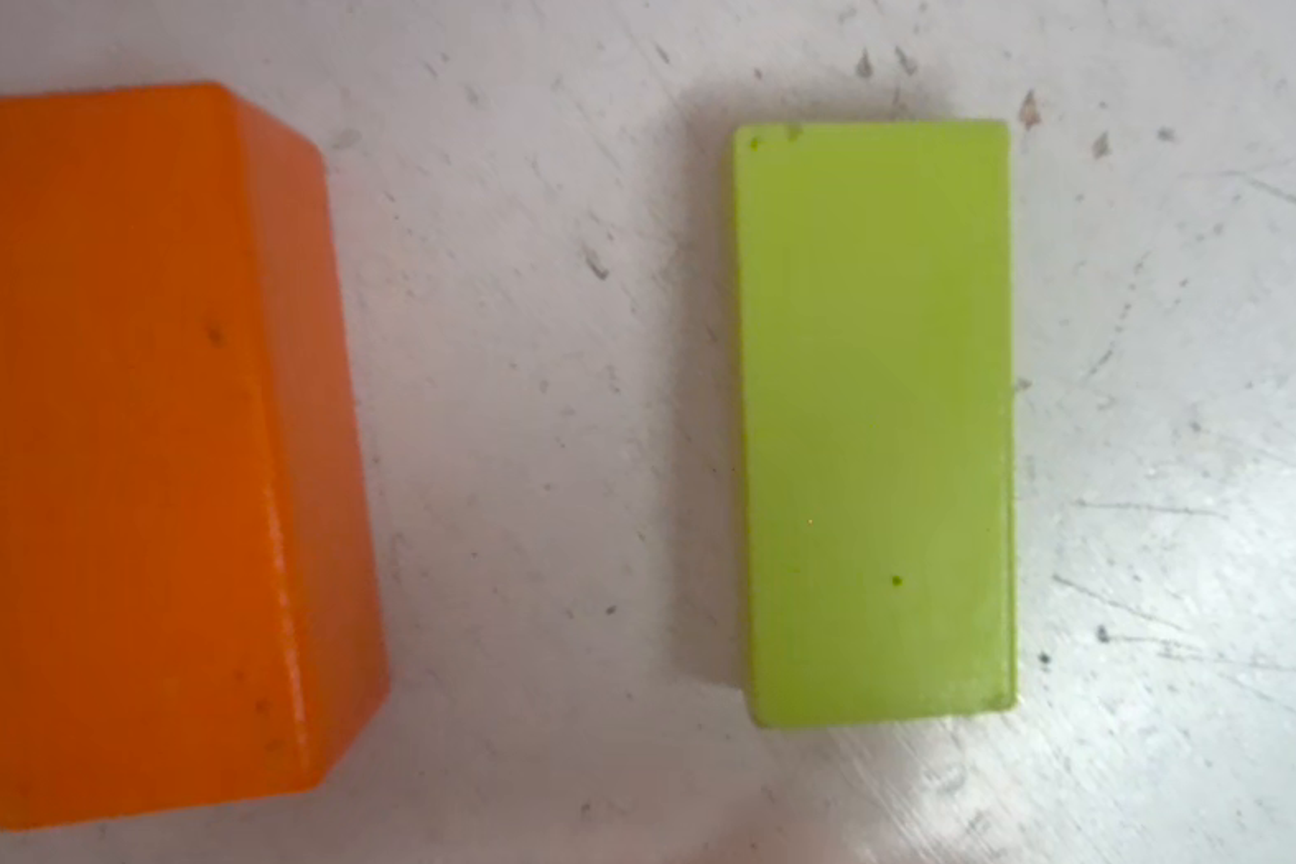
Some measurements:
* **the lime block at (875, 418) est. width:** 0.029 m
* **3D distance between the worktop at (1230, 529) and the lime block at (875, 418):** 0.053 m
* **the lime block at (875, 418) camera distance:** 0.117 m
